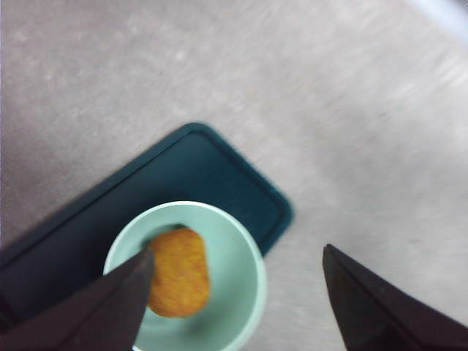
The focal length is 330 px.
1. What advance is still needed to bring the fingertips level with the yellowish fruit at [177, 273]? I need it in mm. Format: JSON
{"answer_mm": 118}
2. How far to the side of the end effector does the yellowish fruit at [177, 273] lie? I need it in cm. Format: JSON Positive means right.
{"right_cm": -5.1}
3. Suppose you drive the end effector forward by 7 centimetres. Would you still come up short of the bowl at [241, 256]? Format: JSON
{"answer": true}
